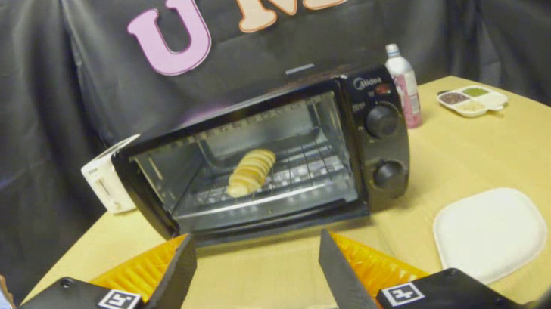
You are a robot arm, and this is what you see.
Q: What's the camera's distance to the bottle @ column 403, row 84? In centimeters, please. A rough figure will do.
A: 44 centimeters
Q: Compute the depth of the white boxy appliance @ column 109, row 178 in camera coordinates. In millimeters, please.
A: 514 millimeters
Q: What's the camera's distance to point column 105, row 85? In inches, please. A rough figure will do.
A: 31 inches
